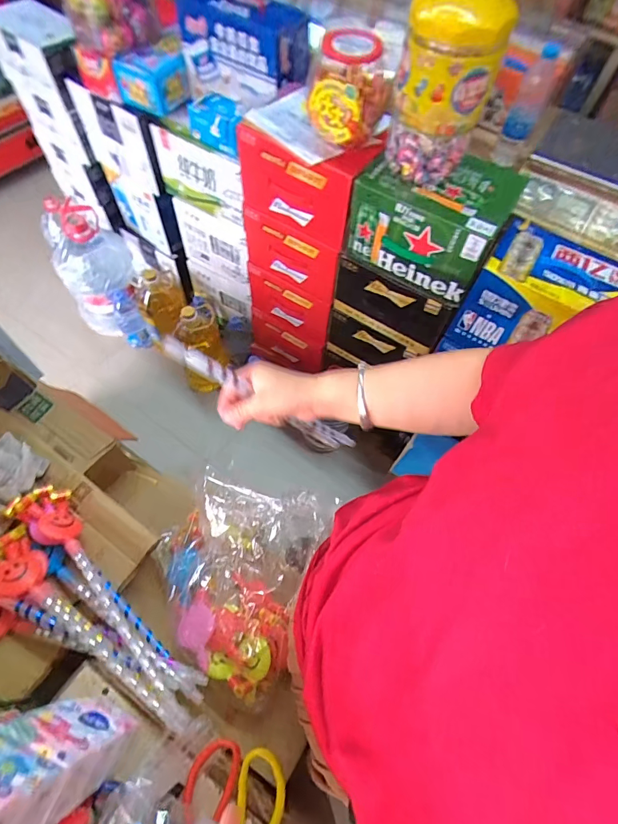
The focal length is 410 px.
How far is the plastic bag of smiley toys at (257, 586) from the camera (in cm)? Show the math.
Edges: (308, 493), (239, 699)
Physical size ≈ 27.1 cm
Apparent size = √((308 − 239)² + (699 − 493)²) = 217 px
Distance = focal length × physical size ÷ apparent size = 410 × 27.1 ÷ 217 = 51.2 cm
